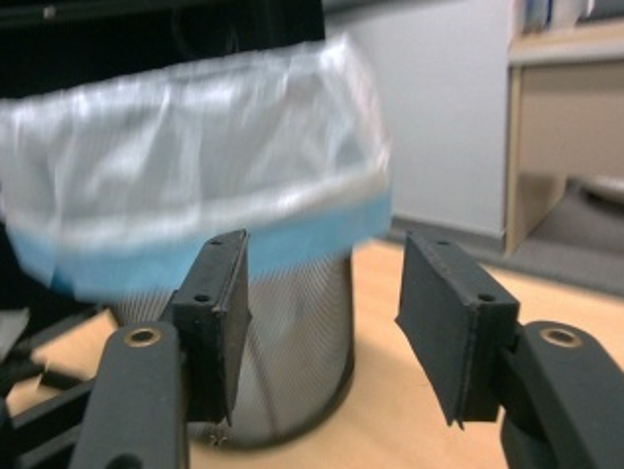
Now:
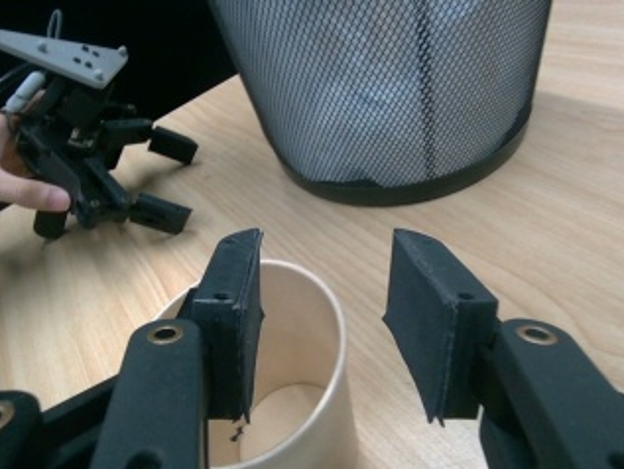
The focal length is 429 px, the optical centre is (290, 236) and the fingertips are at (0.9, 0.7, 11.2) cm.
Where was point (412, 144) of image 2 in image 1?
[258, 412]
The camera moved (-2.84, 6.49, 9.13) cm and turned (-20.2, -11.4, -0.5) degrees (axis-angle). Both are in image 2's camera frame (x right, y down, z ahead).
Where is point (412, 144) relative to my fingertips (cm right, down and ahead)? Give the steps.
In image 1: (258, 412)
Lens distortion: small
Without the rotation = (258, 412) rotated by (20.2, 11.4, 0.5) degrees = (343, 252)
Parallax in y = 252 − 144 = 108 px
Pixels from centre = 252 − 236 = 16 px
Depth = (focal length × move down − pixels from centre × move ahead) / parallax = (429 × 6.49 − 16 × 9.13) / 108 = (2784.21 − 146.08) / 108 = 2638.13 / 108 = 24.4 cm
Right of the camera = (x − centre x) × depth / focal length = (412 − 290) × 24.4 / 429 = 6.9 cm
Down from the camera = (y − centre y) × depth / focal length = (144 − 236) × 24.4 / 429 = -5.2 cm
Offset = (right, down, depth) − fingertips = (6.9, -5.2, 24.4) − (0.9, 0.7, 11.2) = (6.0, -5.9, 13.2) cm
Between the fingers? no
